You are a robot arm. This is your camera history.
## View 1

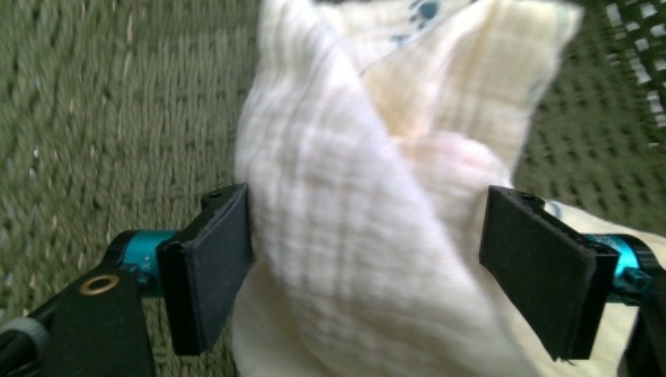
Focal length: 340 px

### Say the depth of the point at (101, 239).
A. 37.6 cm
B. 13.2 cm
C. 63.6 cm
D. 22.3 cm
B.

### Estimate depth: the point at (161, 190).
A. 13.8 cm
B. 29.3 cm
A.

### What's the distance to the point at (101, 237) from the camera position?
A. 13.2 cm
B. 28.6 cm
A.

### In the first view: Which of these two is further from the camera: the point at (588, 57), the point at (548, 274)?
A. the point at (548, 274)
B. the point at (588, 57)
B.

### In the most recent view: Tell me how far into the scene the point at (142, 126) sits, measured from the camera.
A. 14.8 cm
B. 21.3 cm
A.

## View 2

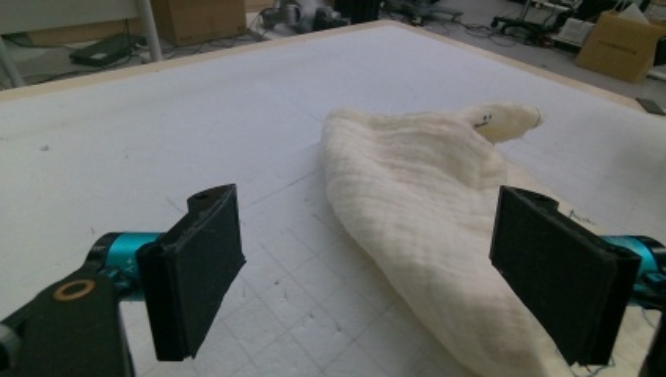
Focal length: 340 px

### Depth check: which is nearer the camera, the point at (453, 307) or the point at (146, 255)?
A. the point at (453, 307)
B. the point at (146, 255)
B.

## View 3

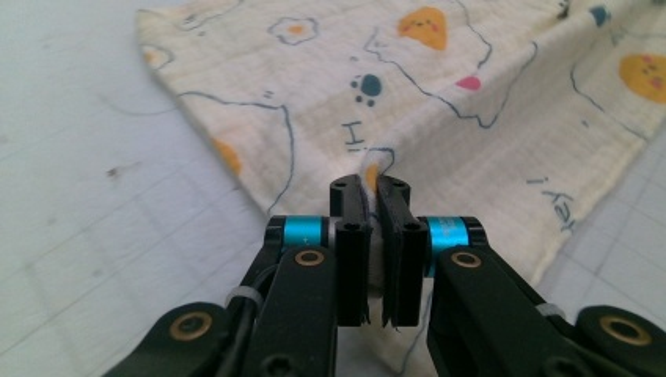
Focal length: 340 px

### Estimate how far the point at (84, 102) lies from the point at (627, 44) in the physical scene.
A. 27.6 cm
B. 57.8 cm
A.

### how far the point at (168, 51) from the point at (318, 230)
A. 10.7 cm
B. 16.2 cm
B.

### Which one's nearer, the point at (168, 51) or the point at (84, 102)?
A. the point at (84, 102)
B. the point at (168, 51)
A.

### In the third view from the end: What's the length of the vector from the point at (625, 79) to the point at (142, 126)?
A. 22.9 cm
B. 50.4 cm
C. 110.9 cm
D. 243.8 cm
A.

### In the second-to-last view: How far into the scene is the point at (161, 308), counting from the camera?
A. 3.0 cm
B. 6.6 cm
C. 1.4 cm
B.

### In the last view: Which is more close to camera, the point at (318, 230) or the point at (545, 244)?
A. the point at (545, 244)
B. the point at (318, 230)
B.

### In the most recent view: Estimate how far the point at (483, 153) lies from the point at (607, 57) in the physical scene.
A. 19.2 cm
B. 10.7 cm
B.

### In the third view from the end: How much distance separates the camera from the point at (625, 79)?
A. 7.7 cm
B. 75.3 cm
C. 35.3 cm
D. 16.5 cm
D.

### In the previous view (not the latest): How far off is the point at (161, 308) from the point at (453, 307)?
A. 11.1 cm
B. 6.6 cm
A.

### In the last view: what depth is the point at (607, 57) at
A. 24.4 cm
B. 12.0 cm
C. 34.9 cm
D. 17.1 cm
D.

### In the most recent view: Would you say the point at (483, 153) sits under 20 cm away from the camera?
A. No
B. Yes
B.

